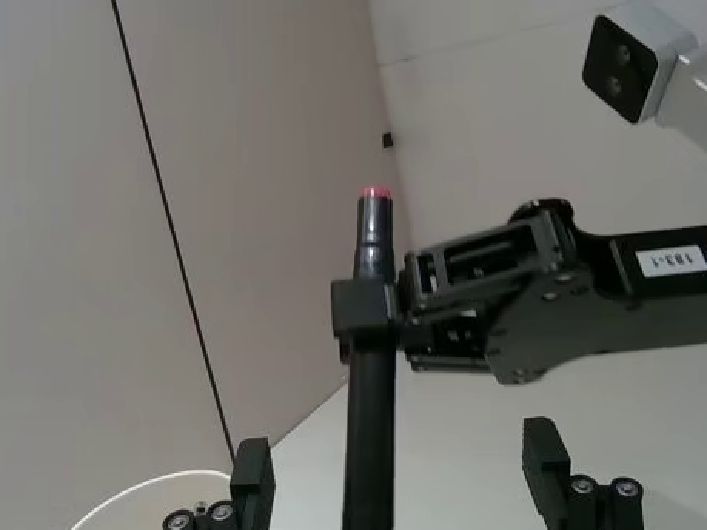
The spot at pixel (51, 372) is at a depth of 0.399 m.
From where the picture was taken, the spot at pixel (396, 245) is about 0.800 m away.
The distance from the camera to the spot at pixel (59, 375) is 0.403 m.
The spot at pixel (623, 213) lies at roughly 0.668 m from the camera.
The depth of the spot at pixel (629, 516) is 0.146 m.
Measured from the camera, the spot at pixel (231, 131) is 0.548 m away.
